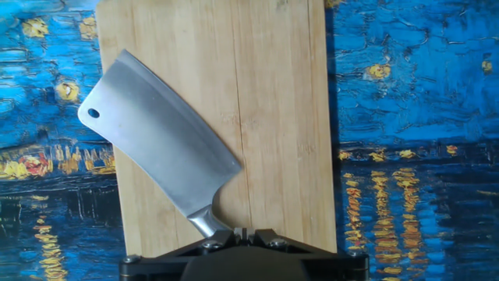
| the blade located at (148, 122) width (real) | 8.2cm |
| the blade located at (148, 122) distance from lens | 37.2cm |
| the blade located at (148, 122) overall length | 16.5cm |
